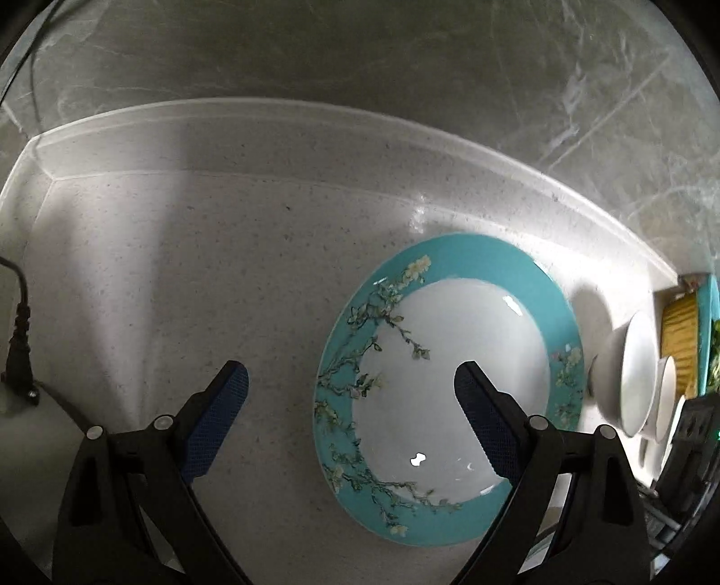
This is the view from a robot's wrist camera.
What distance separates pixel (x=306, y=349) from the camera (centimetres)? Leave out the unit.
17.9
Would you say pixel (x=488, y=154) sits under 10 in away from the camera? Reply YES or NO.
YES
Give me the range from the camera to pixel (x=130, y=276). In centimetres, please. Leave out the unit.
16.7
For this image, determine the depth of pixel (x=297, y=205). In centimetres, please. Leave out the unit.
20.2
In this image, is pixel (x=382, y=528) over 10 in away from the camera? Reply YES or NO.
NO
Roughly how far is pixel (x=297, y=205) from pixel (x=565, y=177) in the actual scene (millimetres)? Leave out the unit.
223
